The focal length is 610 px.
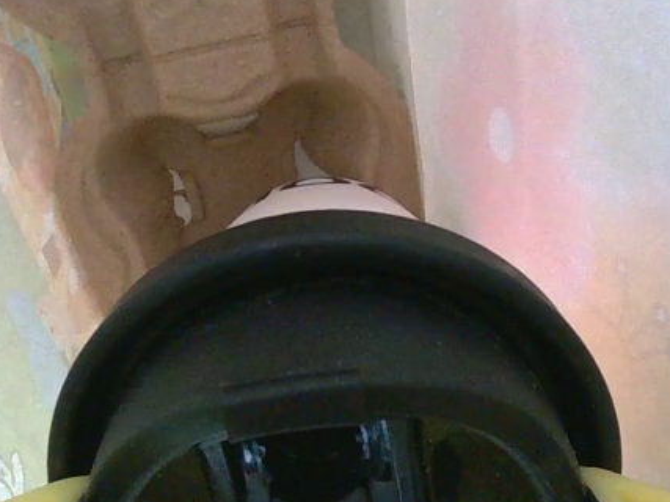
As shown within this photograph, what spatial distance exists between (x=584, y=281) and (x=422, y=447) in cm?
20.8

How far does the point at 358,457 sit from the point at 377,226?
0.100 feet

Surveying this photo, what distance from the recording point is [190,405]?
0.227ft

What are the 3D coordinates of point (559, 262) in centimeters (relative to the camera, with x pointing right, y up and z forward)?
(9.3, -0.5, 25.6)

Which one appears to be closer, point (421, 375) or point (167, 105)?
point (421, 375)

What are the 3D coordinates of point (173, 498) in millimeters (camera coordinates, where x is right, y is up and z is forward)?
(-20, -31, 76)

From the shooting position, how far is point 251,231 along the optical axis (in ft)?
0.279

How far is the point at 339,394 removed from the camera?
0.068 m

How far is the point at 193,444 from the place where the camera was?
0.230 feet

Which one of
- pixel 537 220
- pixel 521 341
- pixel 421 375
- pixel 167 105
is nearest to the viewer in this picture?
pixel 421 375

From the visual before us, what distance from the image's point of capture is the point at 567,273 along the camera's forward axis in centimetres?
25.8

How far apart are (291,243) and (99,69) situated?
10.6 cm

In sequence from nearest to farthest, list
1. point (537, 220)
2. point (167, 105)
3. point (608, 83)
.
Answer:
1. point (167, 105)
2. point (608, 83)
3. point (537, 220)

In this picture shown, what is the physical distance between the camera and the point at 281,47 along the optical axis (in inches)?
6.40

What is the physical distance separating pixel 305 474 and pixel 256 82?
0.116m

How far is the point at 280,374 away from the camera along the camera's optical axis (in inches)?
2.74

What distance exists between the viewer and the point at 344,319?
78mm

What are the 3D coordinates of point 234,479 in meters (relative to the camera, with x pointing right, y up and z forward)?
(-0.013, -0.028, 0.075)

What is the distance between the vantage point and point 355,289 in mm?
84

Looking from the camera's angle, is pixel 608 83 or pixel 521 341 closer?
pixel 521 341

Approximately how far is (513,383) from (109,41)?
134mm

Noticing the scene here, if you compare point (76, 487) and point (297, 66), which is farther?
point (297, 66)
